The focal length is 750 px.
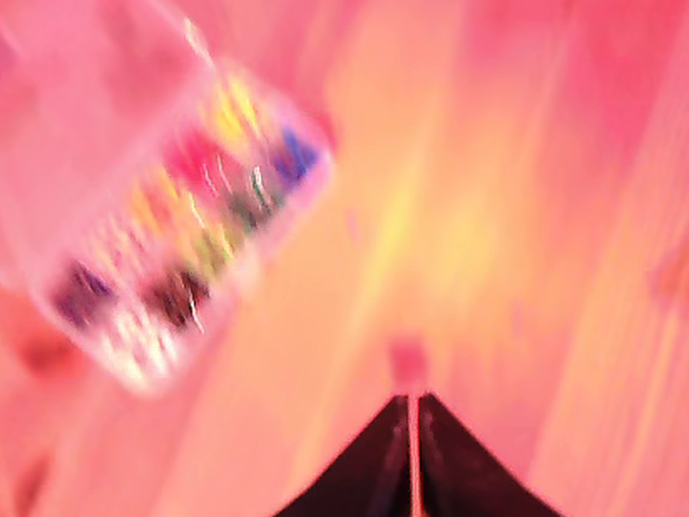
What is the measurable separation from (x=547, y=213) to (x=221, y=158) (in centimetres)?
14.0

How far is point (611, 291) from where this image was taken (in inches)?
12.36

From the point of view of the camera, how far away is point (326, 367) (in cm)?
31.8

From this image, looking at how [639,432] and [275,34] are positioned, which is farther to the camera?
[275,34]

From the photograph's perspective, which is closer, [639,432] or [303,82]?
[639,432]

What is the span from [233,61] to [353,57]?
0.053m

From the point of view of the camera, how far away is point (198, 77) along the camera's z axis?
32.6cm

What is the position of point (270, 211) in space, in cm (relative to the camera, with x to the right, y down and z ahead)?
(-3.1, -2.0, 31.8)

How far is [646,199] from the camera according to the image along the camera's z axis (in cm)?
31.8

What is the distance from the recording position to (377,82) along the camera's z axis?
331 millimetres

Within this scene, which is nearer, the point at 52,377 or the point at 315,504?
the point at 315,504

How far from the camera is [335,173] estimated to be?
32.8 cm

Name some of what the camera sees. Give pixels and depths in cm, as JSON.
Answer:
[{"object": "box", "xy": [178, 246], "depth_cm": 31.8}]

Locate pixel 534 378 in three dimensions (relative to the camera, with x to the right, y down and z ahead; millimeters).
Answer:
(79, 50, 311)

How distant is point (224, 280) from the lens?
317 millimetres

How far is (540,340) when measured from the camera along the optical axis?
313mm

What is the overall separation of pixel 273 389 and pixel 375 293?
2.29 inches

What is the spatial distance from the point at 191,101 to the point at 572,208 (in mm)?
169
